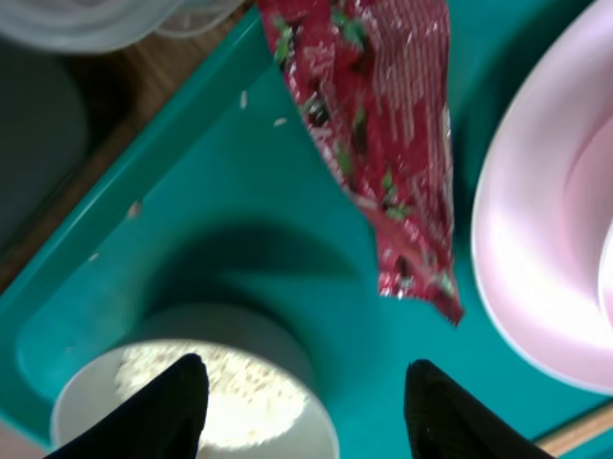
How far does the camera sit from pixel column 474, row 190? (Unit: mm) -> 173 mm or so.
dist pixel column 64, row 124 to pixel column 474, row 190? (Unit: mm) -> Straight line: 170 mm.
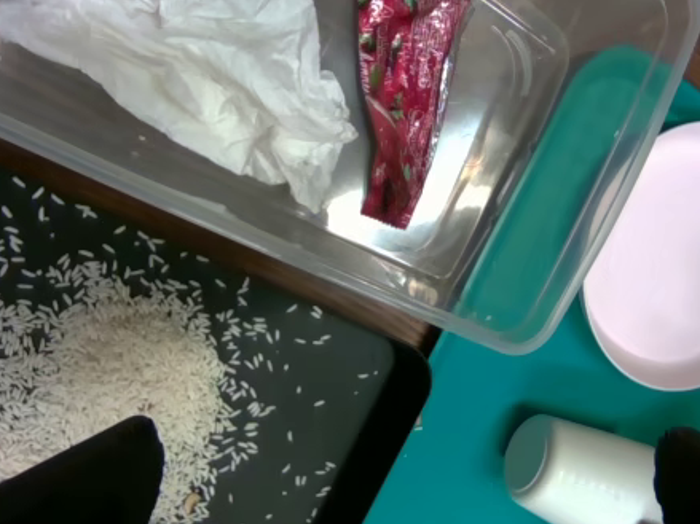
How far does the camera sit from pixel column 67, row 53? (Unit: mm) -> 229 mm or so.
dist pixel column 436, row 27 to pixel column 565, row 477? (Unit: mm) -> Straight line: 270 mm.
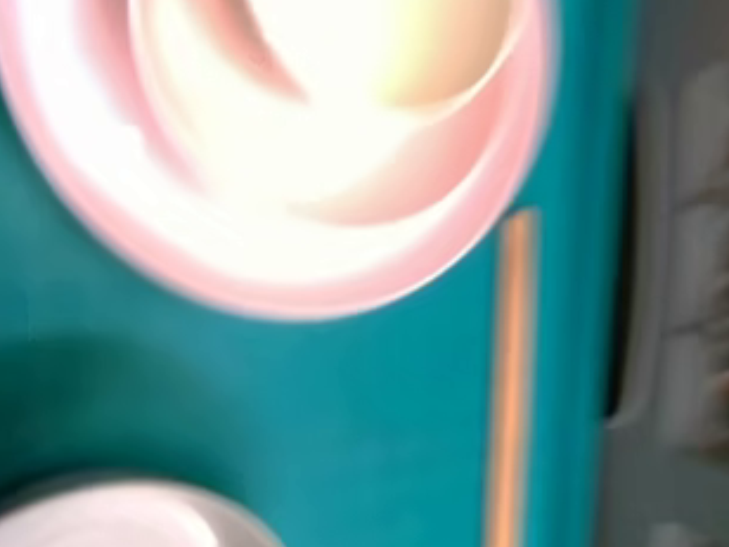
How far does the camera sit from pixel column 431, row 237? (Unit: mm) -> 288 mm or so.
dist pixel column 271, row 237 to pixel column 228, row 484? (Unit: mm) -> Straight line: 93 mm.
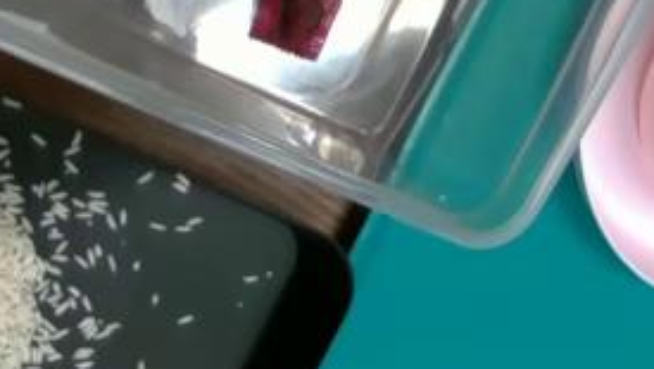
How far does the camera sit from pixel column 67, row 194? (Unit: mm) -> 292 mm or so.
dist pixel column 193, row 27 to pixel column 74, row 289? (Unit: mm) -> Straight line: 111 mm.
